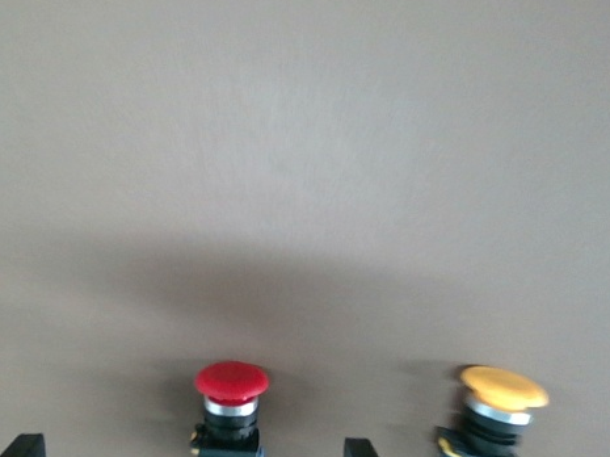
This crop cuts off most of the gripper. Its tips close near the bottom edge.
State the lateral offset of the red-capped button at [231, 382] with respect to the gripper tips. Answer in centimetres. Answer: right: 1.1
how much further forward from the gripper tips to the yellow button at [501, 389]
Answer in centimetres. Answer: 9.0
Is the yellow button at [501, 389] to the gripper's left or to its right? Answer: right
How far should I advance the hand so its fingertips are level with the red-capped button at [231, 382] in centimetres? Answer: 10.2
